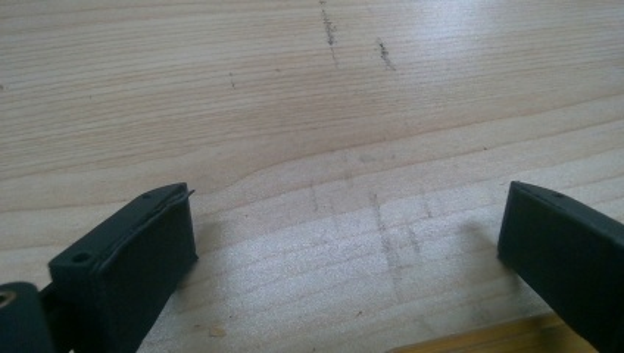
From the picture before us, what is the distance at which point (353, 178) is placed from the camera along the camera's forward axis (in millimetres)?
110

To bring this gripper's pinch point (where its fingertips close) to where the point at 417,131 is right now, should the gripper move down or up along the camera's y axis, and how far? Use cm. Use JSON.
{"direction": "up", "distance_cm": 2.4}

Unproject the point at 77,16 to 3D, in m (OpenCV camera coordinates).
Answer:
(-0.109, -0.074, 0.147)

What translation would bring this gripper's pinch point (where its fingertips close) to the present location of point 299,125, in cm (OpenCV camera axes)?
(-1.4, -2.7, 0.6)

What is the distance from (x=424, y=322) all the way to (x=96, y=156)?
0.403 feet

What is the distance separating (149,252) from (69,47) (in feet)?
0.406

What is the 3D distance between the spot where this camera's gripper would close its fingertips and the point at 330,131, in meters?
0.025

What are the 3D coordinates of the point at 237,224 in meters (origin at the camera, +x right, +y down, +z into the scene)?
(-0.024, 0.015, 0.103)

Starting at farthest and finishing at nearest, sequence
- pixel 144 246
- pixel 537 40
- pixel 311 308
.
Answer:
pixel 537 40, pixel 311 308, pixel 144 246

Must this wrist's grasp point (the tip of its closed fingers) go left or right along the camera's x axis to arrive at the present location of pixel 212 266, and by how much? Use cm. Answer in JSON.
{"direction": "left", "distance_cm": 4.0}

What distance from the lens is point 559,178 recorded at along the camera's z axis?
0.110m

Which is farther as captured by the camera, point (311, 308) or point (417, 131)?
point (417, 131)

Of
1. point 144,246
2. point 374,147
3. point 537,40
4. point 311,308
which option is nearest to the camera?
point 144,246

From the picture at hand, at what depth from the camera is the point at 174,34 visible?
0.141 m

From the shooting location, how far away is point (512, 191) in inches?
3.17

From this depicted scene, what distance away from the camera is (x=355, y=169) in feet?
0.366

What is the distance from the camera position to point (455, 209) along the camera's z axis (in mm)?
105

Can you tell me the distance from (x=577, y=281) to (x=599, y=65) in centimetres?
11.5

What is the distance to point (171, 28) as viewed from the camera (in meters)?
0.143

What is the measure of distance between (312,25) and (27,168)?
0.408 feet

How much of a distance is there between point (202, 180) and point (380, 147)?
0.209 feet

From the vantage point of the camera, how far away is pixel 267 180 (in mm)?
110

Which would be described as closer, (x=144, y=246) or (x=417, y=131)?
(x=144, y=246)

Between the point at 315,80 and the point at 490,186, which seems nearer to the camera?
the point at 490,186

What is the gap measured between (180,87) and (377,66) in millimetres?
81

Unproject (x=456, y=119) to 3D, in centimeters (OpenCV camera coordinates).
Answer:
(5.5, -2.2, 12.1)

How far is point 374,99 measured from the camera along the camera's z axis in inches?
4.92
